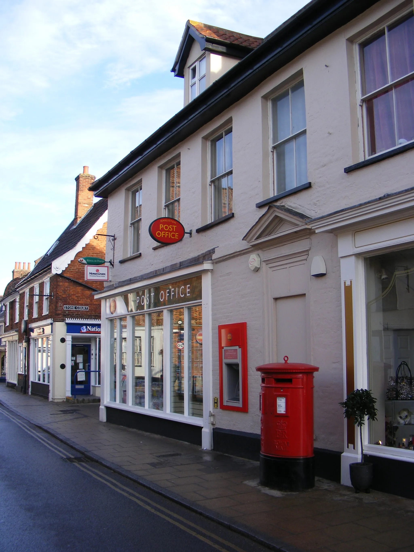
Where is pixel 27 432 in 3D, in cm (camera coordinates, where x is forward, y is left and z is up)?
(1347, 465, -405)

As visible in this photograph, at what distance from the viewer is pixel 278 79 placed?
9.09 metres

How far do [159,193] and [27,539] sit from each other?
952cm

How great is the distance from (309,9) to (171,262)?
634 centimetres

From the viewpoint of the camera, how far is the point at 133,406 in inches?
543

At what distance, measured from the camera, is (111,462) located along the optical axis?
9031 millimetres

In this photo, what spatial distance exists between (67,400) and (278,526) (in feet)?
59.7

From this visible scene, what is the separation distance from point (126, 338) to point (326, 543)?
33.4 ft

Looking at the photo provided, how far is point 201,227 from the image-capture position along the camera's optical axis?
11078mm

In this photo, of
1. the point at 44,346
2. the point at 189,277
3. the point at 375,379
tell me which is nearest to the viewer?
the point at 375,379

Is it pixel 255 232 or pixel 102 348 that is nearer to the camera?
pixel 255 232

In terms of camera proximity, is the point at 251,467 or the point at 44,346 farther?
the point at 44,346

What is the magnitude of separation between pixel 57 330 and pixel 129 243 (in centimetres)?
938

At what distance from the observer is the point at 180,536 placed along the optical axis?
5355mm

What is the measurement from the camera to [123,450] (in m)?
10.4

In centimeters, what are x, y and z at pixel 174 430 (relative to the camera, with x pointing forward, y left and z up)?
(1162, 73, -345)

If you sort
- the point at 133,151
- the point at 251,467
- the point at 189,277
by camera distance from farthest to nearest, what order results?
the point at 133,151, the point at 189,277, the point at 251,467

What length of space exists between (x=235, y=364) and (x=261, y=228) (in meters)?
2.66

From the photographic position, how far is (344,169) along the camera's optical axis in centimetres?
740

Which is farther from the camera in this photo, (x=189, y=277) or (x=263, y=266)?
(x=189, y=277)

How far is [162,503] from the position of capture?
659 centimetres

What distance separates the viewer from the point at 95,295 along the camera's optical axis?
1652 cm

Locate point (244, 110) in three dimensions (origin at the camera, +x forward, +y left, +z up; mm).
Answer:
(10047, -720, 3193)
